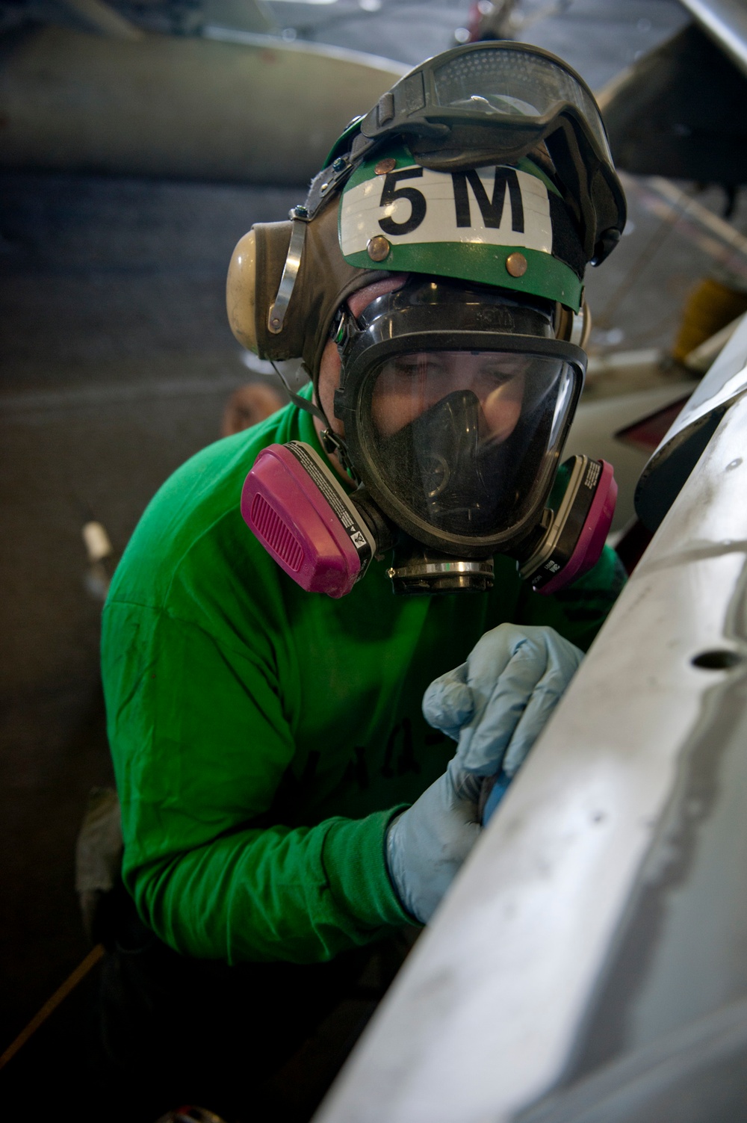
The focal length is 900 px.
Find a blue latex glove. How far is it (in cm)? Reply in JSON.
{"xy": [483, 750], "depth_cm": 48.7}
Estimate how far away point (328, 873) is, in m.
0.585
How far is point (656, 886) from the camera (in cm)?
33.5
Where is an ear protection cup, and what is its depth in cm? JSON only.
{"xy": [307, 288], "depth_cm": 65.3}
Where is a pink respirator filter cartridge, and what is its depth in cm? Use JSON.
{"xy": [305, 519], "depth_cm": 59.6}
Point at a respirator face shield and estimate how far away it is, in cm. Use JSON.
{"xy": [456, 413], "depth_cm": 61.4}
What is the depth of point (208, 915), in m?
0.612
